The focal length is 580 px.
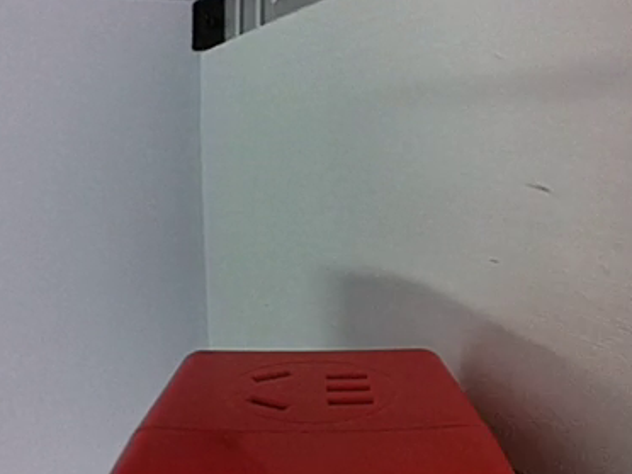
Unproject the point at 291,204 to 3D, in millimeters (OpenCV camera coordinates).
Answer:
(-9, -11, 204)

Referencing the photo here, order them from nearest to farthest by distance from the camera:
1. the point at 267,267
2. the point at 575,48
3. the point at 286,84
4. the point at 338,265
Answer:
the point at 575,48 → the point at 338,265 → the point at 286,84 → the point at 267,267

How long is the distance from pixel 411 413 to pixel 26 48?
277 mm

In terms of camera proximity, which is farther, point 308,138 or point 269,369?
point 308,138

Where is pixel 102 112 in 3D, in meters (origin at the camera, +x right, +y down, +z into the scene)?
(-0.115, -0.066, 0.296)

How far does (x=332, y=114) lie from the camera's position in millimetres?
173

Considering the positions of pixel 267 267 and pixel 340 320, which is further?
pixel 267 267

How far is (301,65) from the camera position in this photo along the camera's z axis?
187mm

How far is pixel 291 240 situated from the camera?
0.676ft

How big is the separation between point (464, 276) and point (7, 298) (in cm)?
25.8

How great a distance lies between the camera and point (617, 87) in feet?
0.278

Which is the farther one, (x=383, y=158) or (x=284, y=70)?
(x=284, y=70)

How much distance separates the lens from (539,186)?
103mm

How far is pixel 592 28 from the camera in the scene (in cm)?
8.7

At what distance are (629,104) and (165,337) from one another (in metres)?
0.295

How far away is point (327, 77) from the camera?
173 mm

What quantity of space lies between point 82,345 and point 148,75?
0.511 ft

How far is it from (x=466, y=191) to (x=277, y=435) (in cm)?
6.7

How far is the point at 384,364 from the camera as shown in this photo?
114 mm

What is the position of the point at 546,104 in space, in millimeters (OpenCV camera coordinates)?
(42, -24, 99)

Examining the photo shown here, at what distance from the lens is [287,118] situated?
199mm

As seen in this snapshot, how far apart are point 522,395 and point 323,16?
0.406 ft

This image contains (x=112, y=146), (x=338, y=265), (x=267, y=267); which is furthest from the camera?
(x=112, y=146)
